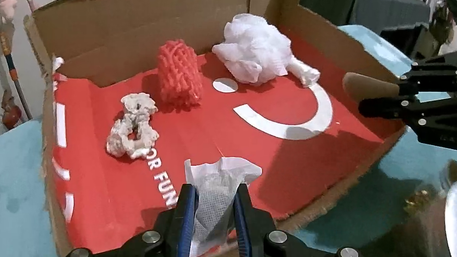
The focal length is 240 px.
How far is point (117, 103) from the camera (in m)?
0.273
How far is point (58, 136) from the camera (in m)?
0.189
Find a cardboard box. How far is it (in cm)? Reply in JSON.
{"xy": [92, 28], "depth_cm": 22.9}
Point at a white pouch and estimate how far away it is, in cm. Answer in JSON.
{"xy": [217, 181], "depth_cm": 11.7}
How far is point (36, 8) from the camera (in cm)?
68.6
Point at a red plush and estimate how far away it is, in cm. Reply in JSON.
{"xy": [177, 59], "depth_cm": 24.3}
